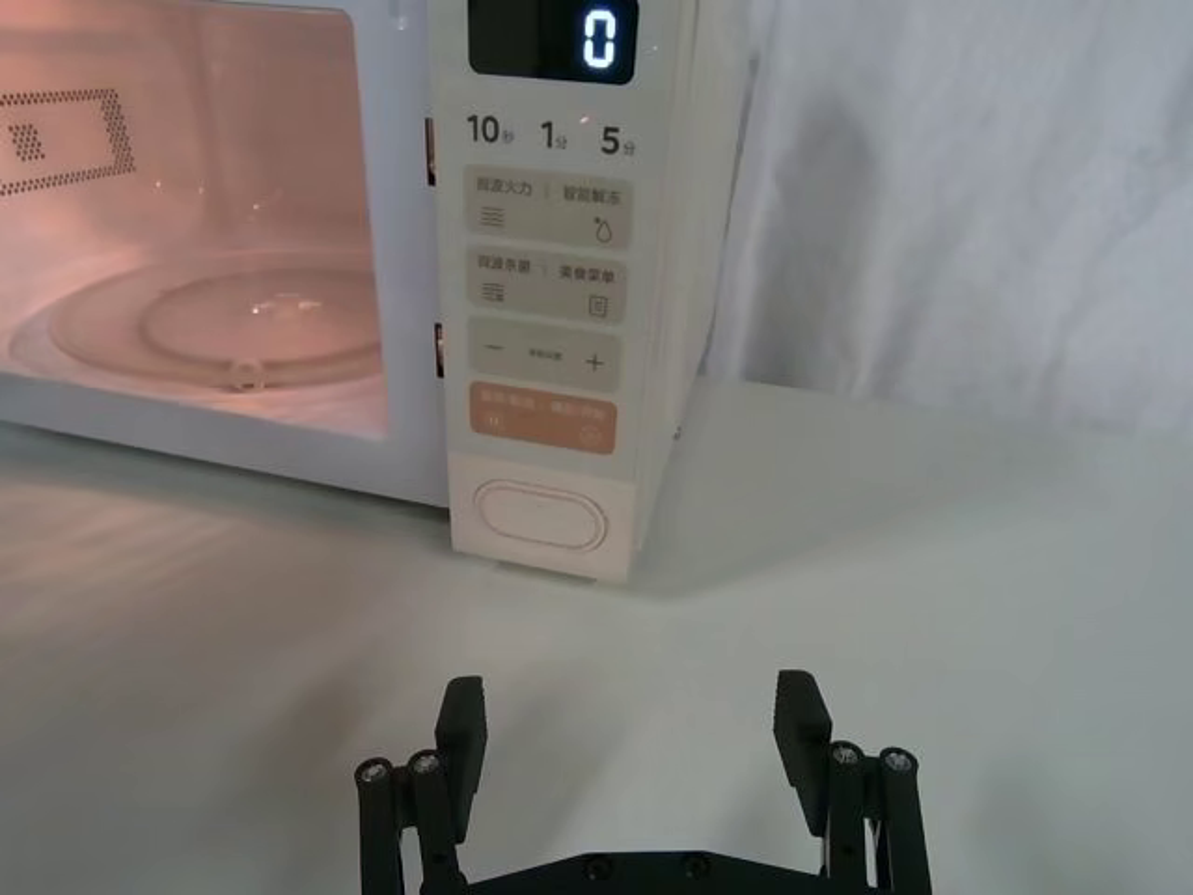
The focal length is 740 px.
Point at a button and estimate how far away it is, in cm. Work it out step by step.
Location: (532, 513)
Edges: (473, 502), (607, 528)
Span in the image = sqrt((607 - 473)^2 + (528 - 502)^2) = 136 px
Real span: about 5.8 cm
Depth = focal length * real span / span in the image = 740 * 5.8 / 136 = 31.6 cm
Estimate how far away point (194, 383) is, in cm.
37.8
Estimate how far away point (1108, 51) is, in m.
0.471
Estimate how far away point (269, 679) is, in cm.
27.7
